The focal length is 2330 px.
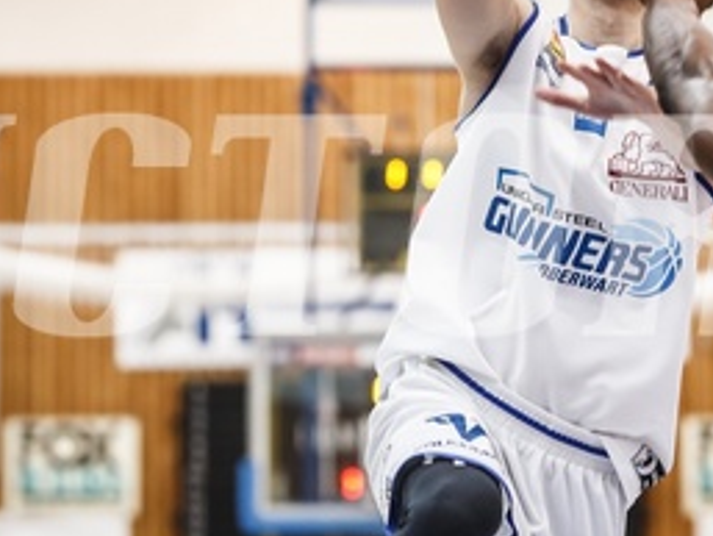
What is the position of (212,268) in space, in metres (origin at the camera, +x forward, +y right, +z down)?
(18.04, -1.11, 0.00)

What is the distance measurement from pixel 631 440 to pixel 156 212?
14556 mm

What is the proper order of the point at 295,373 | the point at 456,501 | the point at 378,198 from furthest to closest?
the point at 295,373 > the point at 378,198 > the point at 456,501

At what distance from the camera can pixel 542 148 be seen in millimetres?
5597

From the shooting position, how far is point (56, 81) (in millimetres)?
20026

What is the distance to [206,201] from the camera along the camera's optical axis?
19948 mm

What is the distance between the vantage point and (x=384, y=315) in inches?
545

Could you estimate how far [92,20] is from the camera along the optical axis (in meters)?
20.3

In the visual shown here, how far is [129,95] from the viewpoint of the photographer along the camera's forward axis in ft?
65.8

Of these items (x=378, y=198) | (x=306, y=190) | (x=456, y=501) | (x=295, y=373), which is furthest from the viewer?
(x=306, y=190)

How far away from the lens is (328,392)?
15.2m

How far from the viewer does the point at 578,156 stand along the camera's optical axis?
5.63 meters

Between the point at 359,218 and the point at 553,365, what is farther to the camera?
the point at 359,218

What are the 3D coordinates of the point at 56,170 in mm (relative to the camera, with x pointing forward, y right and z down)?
(19862, -2530, -823)

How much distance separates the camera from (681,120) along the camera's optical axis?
4541 mm

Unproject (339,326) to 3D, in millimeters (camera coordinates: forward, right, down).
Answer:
(14146, -99, 353)

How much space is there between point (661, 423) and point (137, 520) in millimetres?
14034

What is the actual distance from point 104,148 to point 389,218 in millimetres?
7760

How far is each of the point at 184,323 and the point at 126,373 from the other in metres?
1.29

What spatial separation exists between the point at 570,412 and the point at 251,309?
948cm

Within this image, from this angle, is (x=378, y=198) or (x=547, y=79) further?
(x=378, y=198)

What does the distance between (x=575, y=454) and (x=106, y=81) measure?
14.9m
